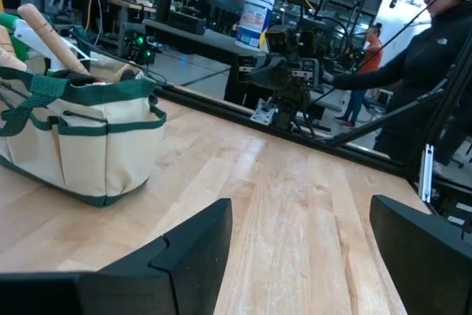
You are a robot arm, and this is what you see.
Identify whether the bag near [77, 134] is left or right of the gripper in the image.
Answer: Left.
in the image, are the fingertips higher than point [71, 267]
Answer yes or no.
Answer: Yes.
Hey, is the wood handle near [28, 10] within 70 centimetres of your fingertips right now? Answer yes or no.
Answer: Yes.
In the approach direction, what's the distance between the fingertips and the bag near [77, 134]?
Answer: Approximately 17.0 centimetres.
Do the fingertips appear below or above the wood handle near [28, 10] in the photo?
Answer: Below.
